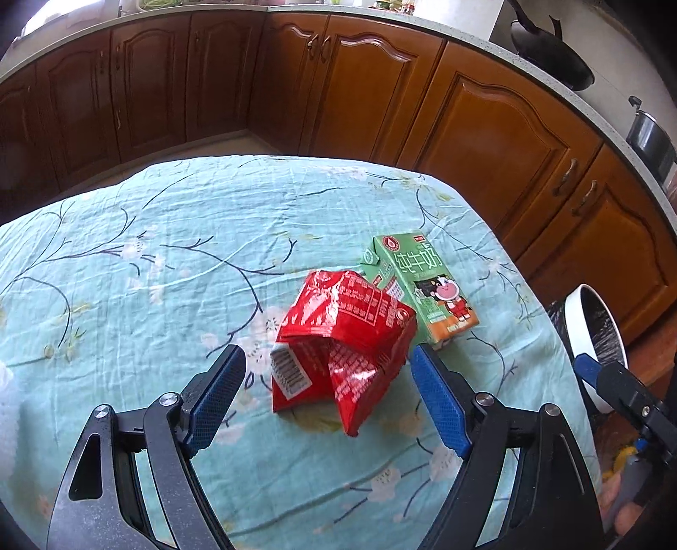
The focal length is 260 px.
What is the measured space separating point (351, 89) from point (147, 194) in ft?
2.527

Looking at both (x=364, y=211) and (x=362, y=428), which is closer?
(x=362, y=428)

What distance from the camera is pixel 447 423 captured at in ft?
0.232

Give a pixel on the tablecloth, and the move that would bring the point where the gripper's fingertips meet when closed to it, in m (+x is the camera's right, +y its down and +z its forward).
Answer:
[127, 297], offset (-0.128, -0.022, 0.003)

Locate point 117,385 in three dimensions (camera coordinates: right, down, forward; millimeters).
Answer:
(-116, 60, 101)

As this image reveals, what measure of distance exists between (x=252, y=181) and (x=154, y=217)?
0.322ft

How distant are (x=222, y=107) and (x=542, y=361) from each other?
4.686 feet

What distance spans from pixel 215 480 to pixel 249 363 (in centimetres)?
6.9

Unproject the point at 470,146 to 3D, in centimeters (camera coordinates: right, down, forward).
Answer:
(36.3, -33.1, 52.2)

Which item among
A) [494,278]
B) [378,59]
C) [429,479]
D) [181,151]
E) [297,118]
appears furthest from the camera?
[181,151]

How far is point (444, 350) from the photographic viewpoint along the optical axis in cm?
16.7

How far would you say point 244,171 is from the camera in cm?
24.1

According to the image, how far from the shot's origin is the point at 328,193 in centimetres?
24.6

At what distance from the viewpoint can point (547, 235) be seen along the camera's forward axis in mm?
460

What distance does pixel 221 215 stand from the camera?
7.71 inches

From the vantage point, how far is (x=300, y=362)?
0.121m

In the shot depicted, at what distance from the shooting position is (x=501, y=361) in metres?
0.168

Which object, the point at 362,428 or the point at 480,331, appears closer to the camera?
the point at 362,428
